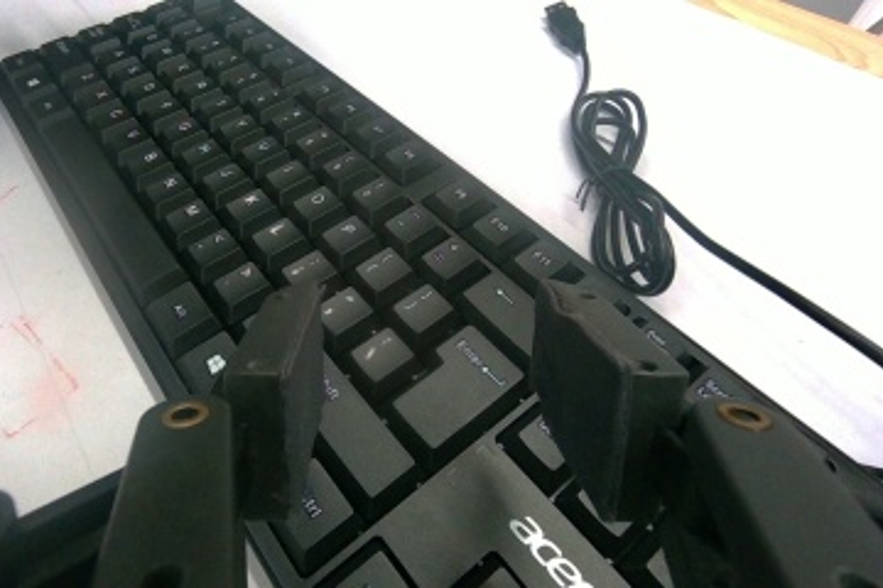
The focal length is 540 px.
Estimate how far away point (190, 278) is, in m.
0.18
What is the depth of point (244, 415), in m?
0.07
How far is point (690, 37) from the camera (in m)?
0.30
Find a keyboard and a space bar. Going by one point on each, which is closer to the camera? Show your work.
Keyboard: pixel (244, 184), depth ~ 19.5 cm
Space bar: pixel (150, 270), depth ~ 17.2 cm
Compare the depths: 17.2 < 19.5
Closer: space bar
